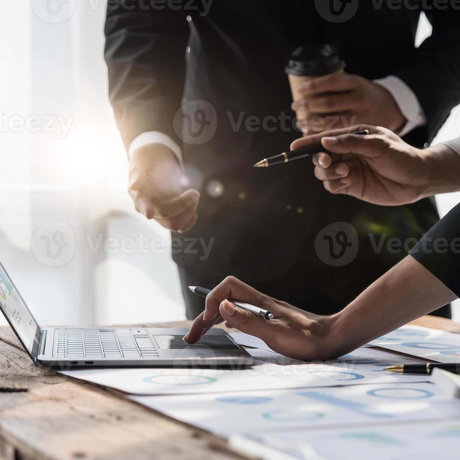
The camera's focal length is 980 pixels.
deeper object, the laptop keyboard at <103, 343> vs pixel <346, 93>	pixel <346, 93>
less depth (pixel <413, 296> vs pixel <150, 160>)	pixel <413, 296>
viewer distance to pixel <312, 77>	1.35 m
